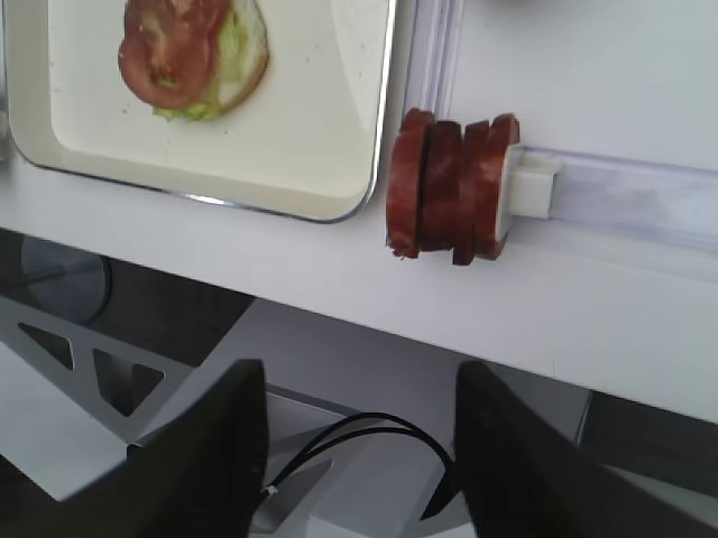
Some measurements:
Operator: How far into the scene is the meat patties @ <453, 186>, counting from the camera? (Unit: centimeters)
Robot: 22.3 centimetres
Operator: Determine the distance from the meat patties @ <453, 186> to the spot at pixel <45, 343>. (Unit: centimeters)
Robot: 41.3 centimetres
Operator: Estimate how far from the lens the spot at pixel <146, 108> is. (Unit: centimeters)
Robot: 33.7 centimetres
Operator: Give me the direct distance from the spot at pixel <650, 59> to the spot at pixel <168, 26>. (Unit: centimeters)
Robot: 23.4 centimetres
